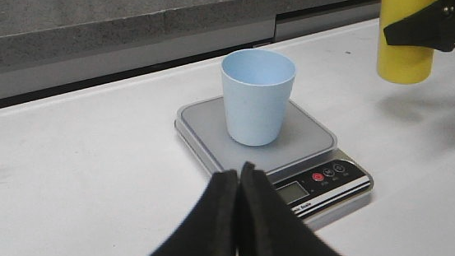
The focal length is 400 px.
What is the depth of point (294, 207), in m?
0.380
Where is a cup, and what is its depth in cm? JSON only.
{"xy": [257, 75], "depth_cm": 44.5}
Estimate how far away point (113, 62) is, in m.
0.591
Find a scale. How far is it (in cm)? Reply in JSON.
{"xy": [320, 182], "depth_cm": 41.0}
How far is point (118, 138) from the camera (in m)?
0.489
